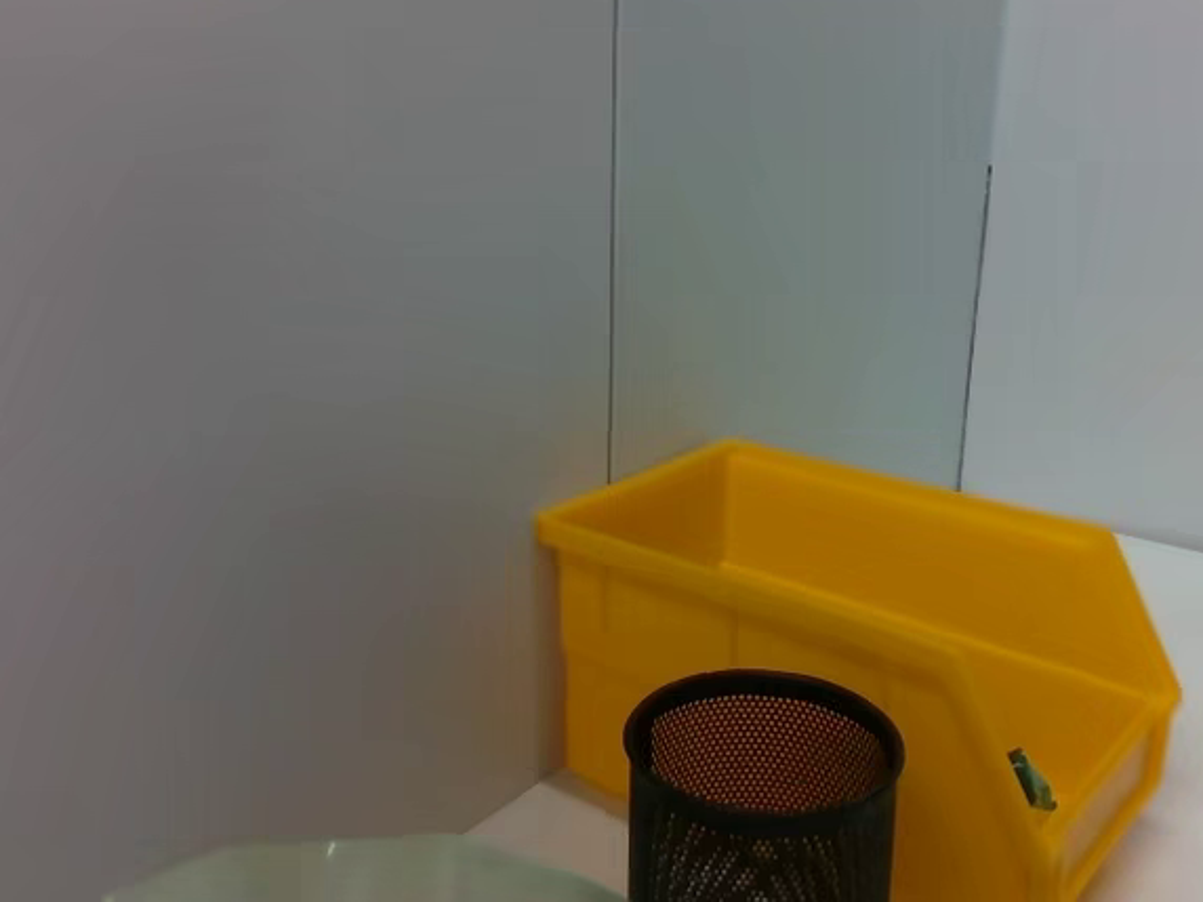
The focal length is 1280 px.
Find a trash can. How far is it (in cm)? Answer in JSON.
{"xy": [764, 770], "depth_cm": 41.3}
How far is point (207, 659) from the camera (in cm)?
38.5
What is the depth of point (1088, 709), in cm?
51.1
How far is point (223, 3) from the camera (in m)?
0.347
